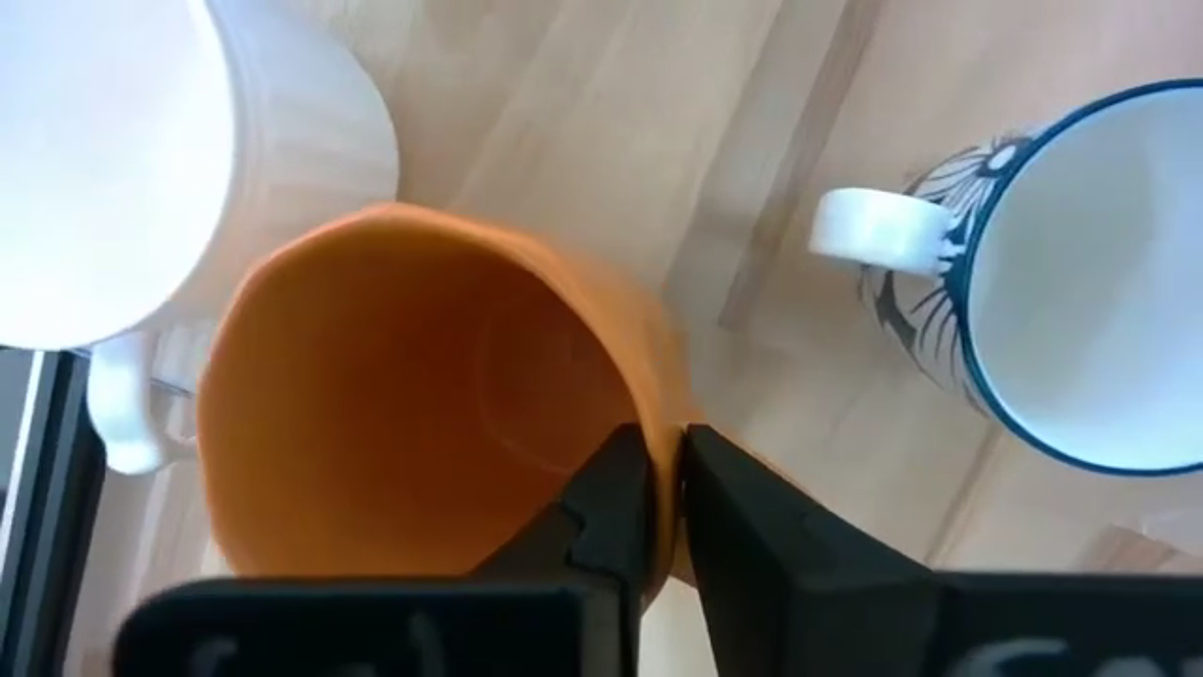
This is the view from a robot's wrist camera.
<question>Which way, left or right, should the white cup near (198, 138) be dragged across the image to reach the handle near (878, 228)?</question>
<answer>Right</answer>
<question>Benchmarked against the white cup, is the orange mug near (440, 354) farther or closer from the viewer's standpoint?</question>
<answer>Farther</answer>
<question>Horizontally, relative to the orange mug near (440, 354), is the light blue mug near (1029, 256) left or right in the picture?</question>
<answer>Right</answer>
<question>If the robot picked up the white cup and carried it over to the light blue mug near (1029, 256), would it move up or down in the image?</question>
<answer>Down</answer>
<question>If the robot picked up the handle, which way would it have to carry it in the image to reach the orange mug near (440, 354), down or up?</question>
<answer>Down</answer>
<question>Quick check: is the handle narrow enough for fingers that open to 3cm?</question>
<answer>Yep</answer>
